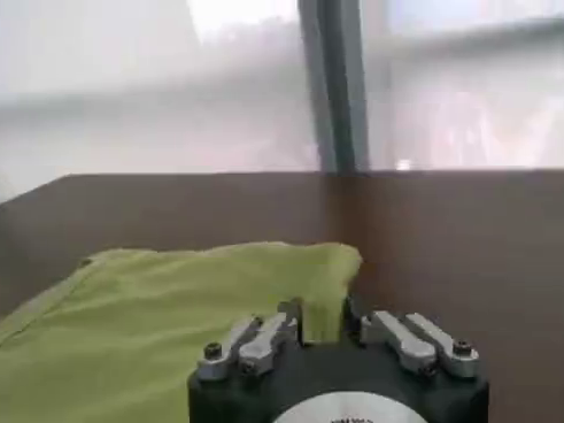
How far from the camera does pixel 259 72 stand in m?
0.667

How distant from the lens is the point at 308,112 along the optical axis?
678 millimetres

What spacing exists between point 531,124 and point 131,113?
73.6 centimetres

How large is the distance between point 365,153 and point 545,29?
317 mm

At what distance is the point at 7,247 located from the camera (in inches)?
21.61

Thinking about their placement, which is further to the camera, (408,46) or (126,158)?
(126,158)

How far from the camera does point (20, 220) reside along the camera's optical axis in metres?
0.654

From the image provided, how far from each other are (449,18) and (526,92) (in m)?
0.163

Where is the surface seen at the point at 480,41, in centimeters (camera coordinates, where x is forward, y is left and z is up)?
(53.5, -29.4, 25.1)

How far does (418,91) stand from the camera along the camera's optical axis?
1.961 feet

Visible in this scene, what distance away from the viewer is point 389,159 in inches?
26.16

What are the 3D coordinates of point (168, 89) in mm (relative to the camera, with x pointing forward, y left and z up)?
(733, 216, 233)

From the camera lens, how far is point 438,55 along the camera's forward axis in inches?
22.14

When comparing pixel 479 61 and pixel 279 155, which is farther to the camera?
pixel 279 155

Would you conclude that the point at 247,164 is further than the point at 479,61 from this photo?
Yes

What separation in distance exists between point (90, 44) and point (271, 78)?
36.1cm

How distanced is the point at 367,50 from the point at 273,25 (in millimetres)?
158

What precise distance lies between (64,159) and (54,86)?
0.558 ft

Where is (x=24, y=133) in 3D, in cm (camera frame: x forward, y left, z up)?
(90.3, 59.4, 17.9)

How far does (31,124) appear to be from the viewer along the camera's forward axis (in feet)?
2.889

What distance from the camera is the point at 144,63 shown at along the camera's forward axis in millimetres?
721
